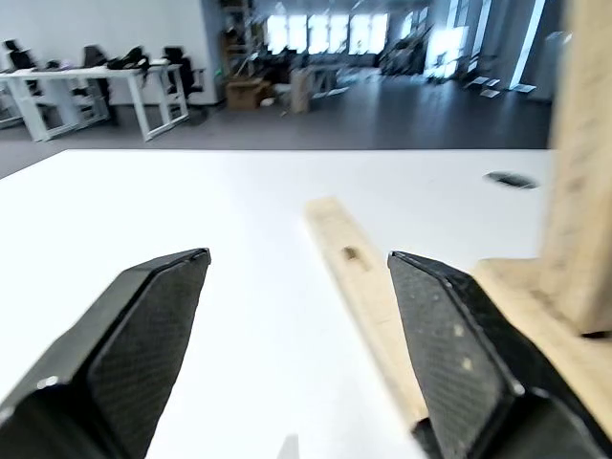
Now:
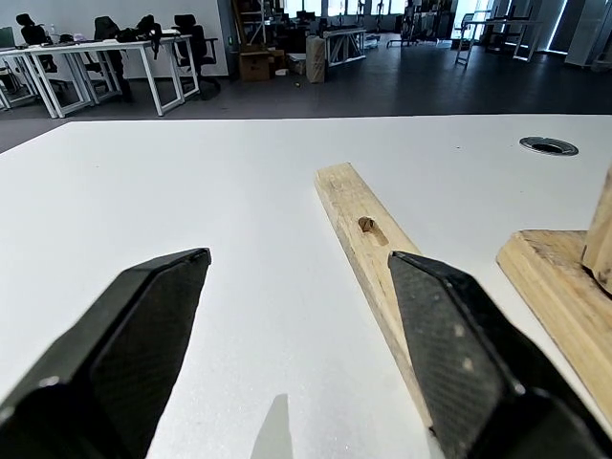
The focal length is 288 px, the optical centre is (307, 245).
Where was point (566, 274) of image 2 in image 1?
[524, 297]
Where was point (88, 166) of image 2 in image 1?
[82, 195]
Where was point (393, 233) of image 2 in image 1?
[376, 260]
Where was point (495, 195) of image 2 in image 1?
[465, 225]
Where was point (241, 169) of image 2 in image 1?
[233, 199]
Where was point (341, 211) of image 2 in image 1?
[328, 241]
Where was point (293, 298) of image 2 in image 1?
[285, 322]
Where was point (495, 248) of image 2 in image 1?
hidden
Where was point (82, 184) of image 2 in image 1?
[77, 212]
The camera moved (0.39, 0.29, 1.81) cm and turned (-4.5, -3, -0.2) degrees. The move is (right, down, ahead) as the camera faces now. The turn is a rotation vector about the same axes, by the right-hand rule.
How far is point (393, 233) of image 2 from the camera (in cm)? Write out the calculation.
Match in image 1: (376, 260)
Lens distortion: small
With the camera's turn undone = (376, 260) rotated by (4.5, 3, 0.2) degrees = (392, 238)
Disparity in y = 238 - 233 = 5 px, too small to triangulate
Depth: about 18.7 cm
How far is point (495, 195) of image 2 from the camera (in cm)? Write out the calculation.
Match in image 1: (465, 225)
Lens distortion: small
With the camera's turn undone = (465, 225) rotated by (4.5, 3, 0.2) degrees = (487, 202)
Disparity in x = 487 - 495 = -8 px, too small to triangulate
Depth: about 25.7 cm
